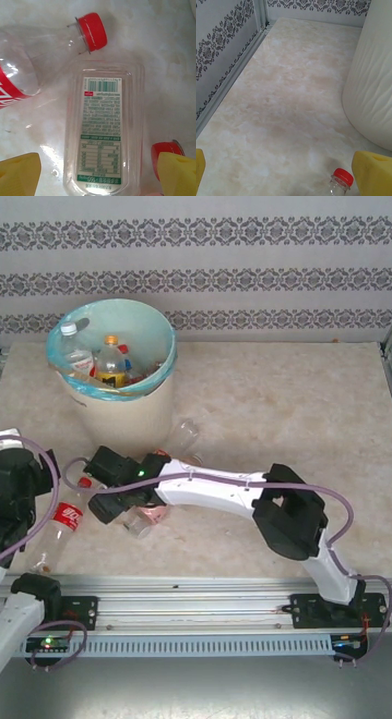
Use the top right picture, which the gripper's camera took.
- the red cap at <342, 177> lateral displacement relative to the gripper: Right: 10.1 centimeters.
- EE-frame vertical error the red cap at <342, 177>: Down: 14.8 centimeters.
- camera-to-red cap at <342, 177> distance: 25.0 centimeters.
